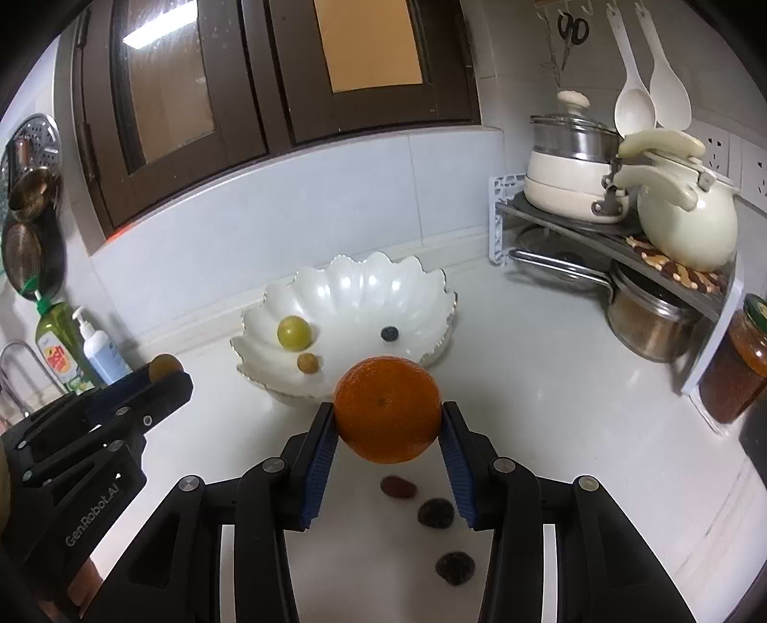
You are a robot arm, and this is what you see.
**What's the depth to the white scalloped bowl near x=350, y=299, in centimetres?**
Around 45.3 cm.

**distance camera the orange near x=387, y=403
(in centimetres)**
10.4 cm.

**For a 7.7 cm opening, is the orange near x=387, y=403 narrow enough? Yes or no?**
yes

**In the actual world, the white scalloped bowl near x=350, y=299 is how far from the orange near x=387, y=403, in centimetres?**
I'd say 36.1 cm.

